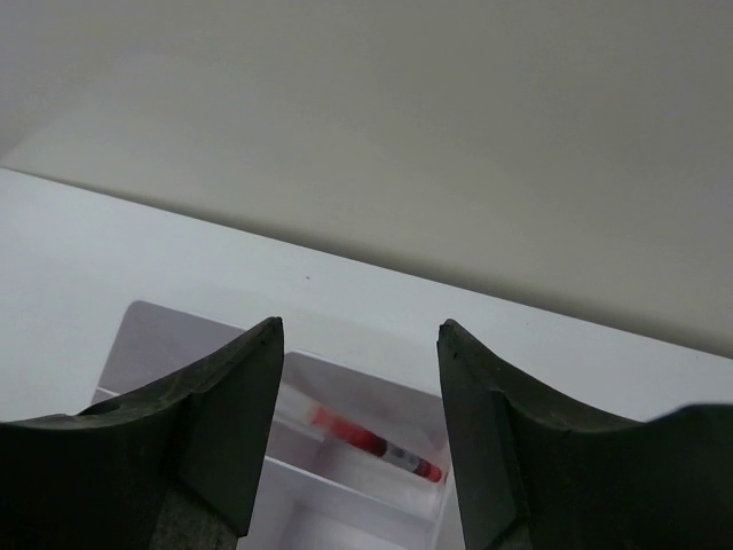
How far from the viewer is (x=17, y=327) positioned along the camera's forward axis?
1.336 ft

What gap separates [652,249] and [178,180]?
1.382 feet

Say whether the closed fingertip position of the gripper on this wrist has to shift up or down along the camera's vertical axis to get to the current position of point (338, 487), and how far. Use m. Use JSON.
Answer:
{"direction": "down", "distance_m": 0.079}

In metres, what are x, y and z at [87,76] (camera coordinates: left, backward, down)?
(0.243, -0.374, -0.164)

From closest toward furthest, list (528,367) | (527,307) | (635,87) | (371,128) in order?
1. (635,87)
2. (371,128)
3. (528,367)
4. (527,307)

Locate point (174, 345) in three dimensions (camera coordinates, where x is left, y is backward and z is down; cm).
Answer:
(12.0, -26.7, 4.4)

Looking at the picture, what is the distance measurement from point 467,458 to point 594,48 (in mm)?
214

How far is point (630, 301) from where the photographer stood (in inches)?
14.04

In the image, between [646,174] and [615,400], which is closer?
[646,174]

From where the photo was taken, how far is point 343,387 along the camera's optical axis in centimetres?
23.0

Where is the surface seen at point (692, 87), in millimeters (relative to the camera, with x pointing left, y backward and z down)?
(-156, -220, -91)

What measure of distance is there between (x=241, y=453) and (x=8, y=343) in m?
0.42

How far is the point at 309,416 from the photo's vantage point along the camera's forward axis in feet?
0.76

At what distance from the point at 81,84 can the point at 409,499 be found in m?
0.43

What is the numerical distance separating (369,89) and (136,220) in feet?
1.08

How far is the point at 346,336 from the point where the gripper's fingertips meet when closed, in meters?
0.24

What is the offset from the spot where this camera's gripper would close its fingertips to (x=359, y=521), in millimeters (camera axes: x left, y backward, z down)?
(5, -114, 128)

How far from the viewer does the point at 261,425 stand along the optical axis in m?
0.12

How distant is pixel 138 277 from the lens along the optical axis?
43.7 cm

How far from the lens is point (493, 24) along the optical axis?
230 mm

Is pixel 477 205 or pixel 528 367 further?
pixel 528 367

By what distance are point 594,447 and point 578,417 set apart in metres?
0.03

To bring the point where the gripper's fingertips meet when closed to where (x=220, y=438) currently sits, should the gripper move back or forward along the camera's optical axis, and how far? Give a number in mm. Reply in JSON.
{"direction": "back", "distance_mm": 56}

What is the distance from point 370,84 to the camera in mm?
284

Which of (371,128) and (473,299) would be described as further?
(473,299)

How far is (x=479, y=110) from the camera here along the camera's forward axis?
0.892ft

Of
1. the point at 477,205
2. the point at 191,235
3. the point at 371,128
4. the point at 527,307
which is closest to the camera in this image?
the point at 371,128
